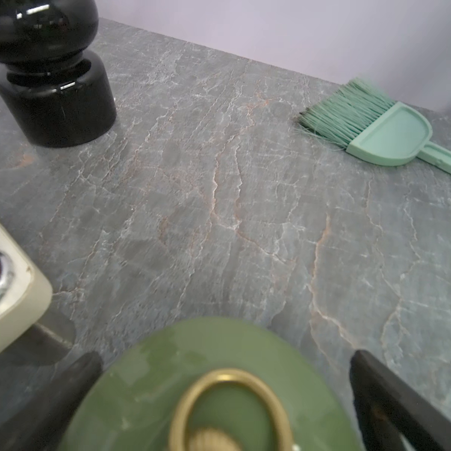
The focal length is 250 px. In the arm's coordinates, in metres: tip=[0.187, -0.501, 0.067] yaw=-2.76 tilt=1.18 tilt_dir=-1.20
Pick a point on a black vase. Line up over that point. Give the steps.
Black vase: pixel (33, 35)
Spot straight below the gripper: (217, 390)
Gap right in the image ≈ -0.134 m
Gap up in the image ≈ 0.184 m
Image right, in the arm's axes = (cos(yaw), sin(yaw)) = (cos(-2.76), sin(-2.76)) = (-0.928, -0.372)
Image up, in the arm's axes = (-sin(yaw), cos(yaw)) = (0.372, -0.928)
Move = gap right × image right + gap up × image up = -0.134 × (-0.928, -0.372) + 0.184 × (0.372, -0.928) = (0.193, -0.121) m
Goal = tip + move = (0.187, -0.501) + (0.193, -0.121) = (0.380, -0.622) m
Length of the move = √(0.193² + (-0.121)²) = 0.228 m
Already lined up (within 0.02 m)? 0.228 ≥ 0.02, so no
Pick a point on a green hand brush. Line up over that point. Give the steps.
Green hand brush: pixel (374, 126)
Spot straight below the gripper: (217, 390)
Gap right in the image ≈ 0.163 m
Gap up in the image ≈ 0.222 m
Image right, in the arm's axes = (cos(yaw), sin(yaw)) = (cos(-2.76), sin(-2.76)) = (-0.928, -0.372)
Image up, in the arm's axes = (-sin(yaw), cos(yaw)) = (0.372, -0.928)
Move = gap right × image right + gap up × image up = 0.163 × (-0.928, -0.372) + 0.222 × (0.372, -0.928) = (-0.069, -0.267) m
Goal = tip + move = (0.187, -0.501) + (-0.069, -0.267) = (0.118, -0.768) m
Length of the move = √((-0.069)² + (-0.267)²) = 0.276 m
Already lined up (within 0.02 m)? 0.276 ≥ 0.02, so no
